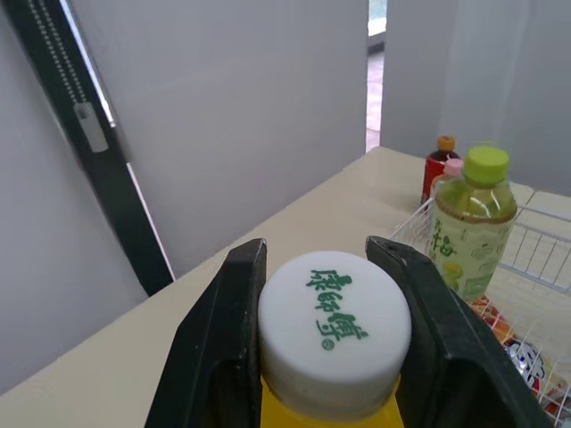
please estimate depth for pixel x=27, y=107 48.1 centimetres.
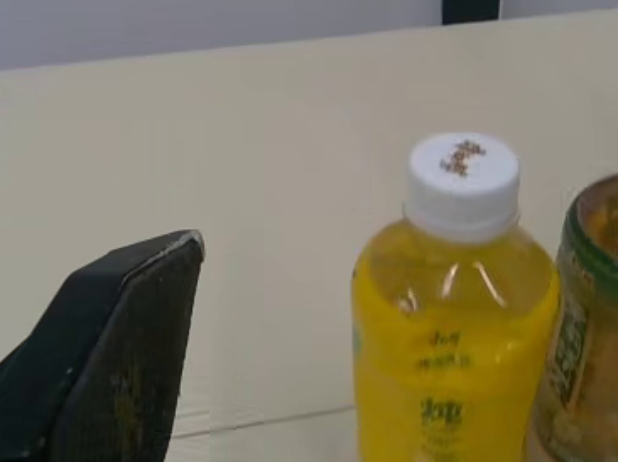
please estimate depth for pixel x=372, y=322 19.6 centimetres.
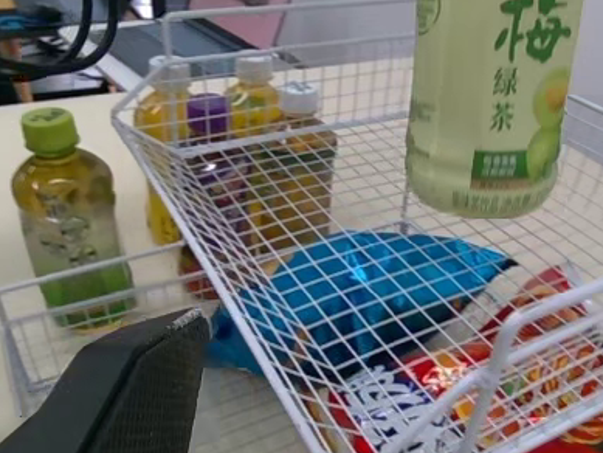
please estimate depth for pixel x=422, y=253 37.7 centimetres.
